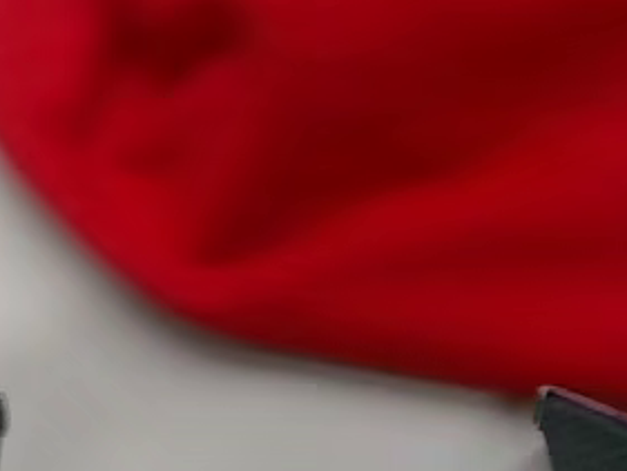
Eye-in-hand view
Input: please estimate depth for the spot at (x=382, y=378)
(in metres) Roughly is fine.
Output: Somewhere near 0.11 m.
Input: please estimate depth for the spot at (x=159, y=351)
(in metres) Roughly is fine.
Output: Somewhere near 0.12 m.
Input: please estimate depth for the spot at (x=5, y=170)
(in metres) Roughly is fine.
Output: Somewhere near 0.16 m.
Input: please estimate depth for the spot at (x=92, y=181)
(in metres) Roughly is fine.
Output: Somewhere near 0.13 m.
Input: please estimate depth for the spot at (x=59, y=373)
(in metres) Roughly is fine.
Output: Somewhere near 0.12 m.
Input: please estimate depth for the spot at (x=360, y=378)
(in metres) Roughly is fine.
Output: Somewhere near 0.11 m.
